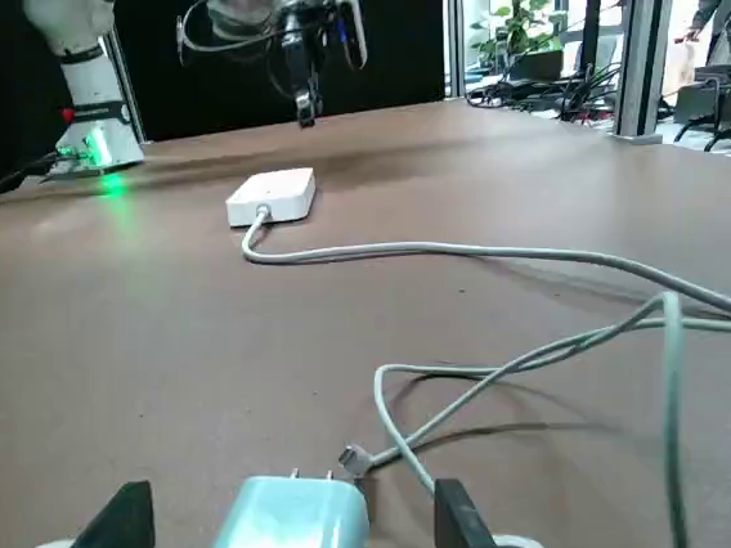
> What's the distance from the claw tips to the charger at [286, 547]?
0.022 m.
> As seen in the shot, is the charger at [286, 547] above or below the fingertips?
Below.
